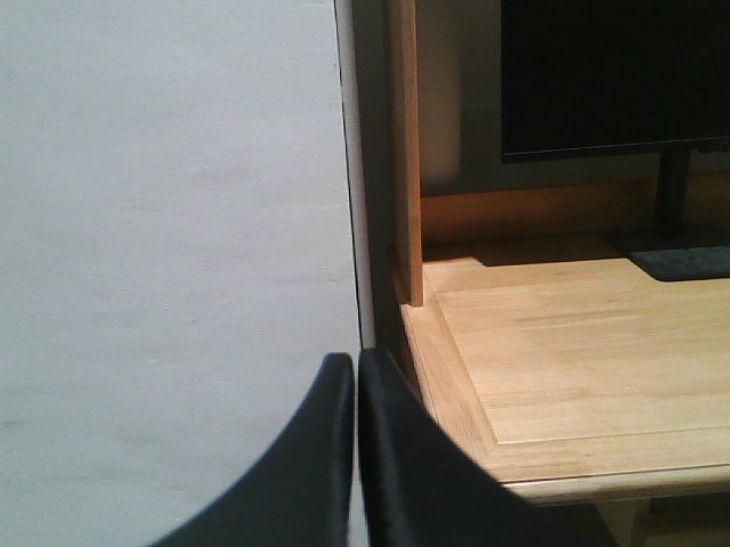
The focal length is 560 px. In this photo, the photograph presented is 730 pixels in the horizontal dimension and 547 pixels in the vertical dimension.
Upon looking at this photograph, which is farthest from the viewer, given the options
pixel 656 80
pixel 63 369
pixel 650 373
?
pixel 63 369

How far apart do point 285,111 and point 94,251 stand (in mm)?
287

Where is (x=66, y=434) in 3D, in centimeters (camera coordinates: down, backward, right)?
(24.8, -76.5, -38.3)

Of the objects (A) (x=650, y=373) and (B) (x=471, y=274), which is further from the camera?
(B) (x=471, y=274)

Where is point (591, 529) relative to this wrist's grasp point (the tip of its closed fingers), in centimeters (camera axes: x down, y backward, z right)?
(18.5, -31.9, 18.2)

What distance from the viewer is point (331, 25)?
0.604 meters

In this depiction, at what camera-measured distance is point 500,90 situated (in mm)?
719

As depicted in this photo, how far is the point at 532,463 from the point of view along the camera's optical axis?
16.47 inches

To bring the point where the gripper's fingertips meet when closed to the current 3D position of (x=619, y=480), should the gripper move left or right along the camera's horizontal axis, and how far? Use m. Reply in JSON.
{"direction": "right", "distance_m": 0.187}

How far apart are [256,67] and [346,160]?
0.458 feet

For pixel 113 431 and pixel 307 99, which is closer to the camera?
pixel 307 99

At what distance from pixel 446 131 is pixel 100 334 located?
1.846 ft

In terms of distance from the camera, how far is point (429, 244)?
35.43 inches

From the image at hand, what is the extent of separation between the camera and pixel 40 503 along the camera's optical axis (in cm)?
79.9

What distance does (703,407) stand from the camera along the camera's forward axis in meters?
0.465

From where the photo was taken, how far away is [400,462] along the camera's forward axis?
7.7 cm

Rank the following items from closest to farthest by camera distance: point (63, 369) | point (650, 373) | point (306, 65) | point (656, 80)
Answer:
point (650, 373)
point (306, 65)
point (656, 80)
point (63, 369)

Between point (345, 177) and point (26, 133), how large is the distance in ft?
1.171

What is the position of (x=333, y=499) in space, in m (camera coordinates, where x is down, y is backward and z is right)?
(0.030, -0.068, -0.002)

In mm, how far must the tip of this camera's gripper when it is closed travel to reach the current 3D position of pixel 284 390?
653

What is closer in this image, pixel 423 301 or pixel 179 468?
pixel 423 301

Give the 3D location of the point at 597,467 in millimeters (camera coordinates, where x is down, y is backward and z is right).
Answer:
(156, -410, 175)

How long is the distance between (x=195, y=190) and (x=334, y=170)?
0.164 m

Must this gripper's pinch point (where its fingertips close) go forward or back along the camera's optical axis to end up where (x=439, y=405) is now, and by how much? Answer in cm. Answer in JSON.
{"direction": "forward", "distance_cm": 37.0}

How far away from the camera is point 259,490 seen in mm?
70

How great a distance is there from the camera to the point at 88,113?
630 millimetres

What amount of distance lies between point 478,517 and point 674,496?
1.407ft
